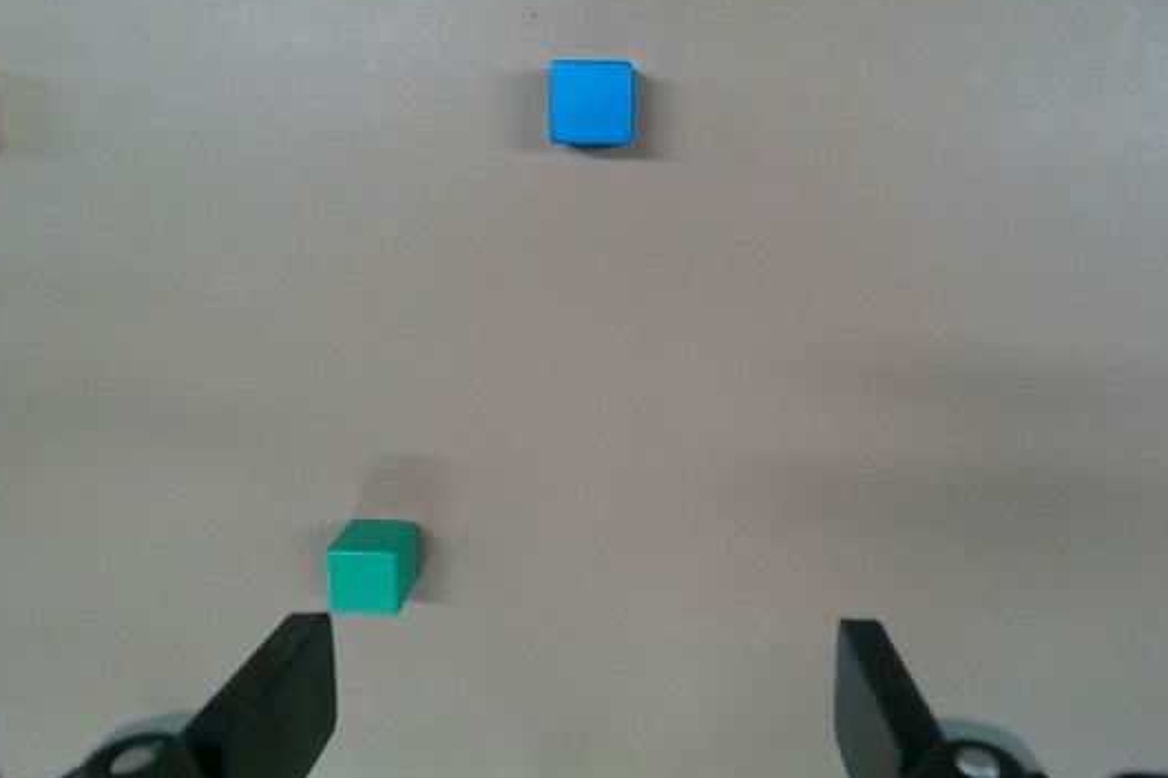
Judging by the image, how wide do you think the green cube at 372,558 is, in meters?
Looks like 0.061 m.
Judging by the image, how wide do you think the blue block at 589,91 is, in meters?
Looks like 0.051 m.
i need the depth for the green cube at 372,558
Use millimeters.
I'd say 590 mm.
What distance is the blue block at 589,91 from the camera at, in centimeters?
About 51.8 cm.
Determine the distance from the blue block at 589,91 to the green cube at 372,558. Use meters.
About 0.348 m, straight-line.
